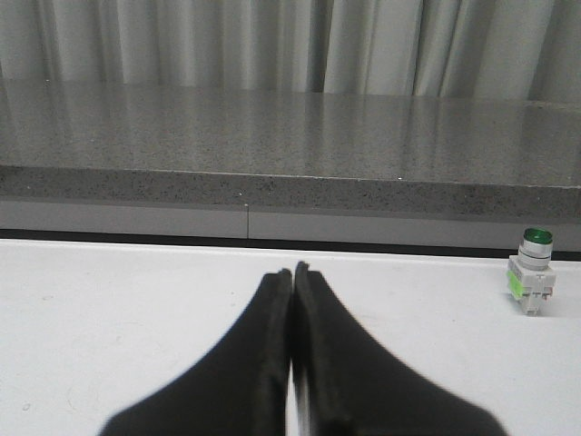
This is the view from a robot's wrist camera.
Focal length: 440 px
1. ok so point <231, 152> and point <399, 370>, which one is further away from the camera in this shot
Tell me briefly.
Comparing point <231, 152> with point <399, 370>, the object at greater depth is point <231, 152>.
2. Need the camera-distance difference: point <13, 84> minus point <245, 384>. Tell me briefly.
The additional distance from the camera to point <13, 84>, beyond point <245, 384>, is 965 mm.
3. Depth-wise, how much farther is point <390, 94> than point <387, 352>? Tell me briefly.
The additional distance from the camera to point <390, 94>, beyond point <387, 352>, is 1002 mm.
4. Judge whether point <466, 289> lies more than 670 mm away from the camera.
No
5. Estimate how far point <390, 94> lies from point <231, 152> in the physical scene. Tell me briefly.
The straight-line distance between point <231, 152> and point <390, 94> is 618 mm.
